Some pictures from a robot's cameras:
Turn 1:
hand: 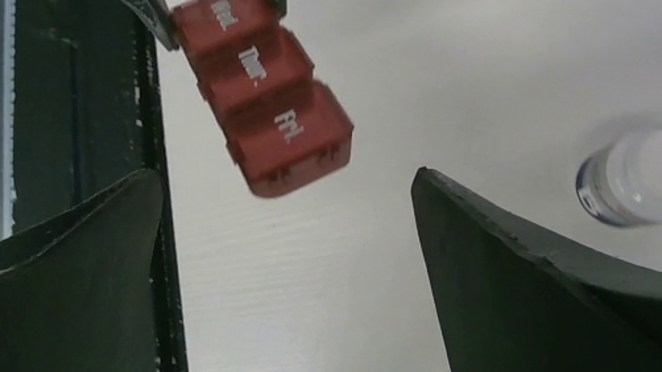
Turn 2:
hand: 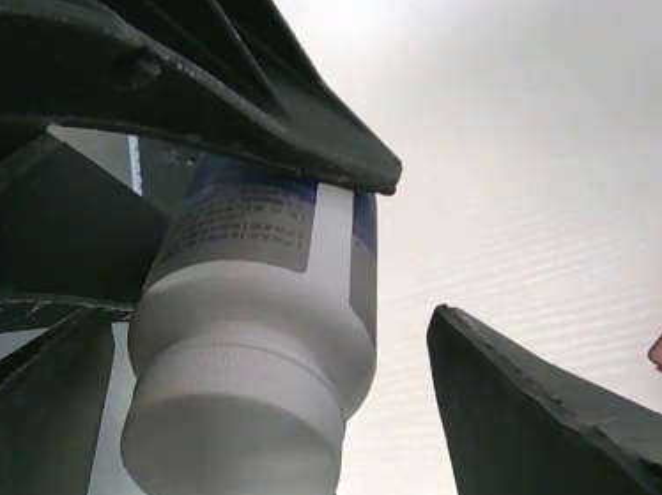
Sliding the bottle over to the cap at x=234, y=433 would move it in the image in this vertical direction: down.
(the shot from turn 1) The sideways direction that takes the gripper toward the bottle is right.
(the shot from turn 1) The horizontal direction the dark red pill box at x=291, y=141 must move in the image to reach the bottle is right.
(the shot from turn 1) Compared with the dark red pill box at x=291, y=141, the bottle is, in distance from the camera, farther.
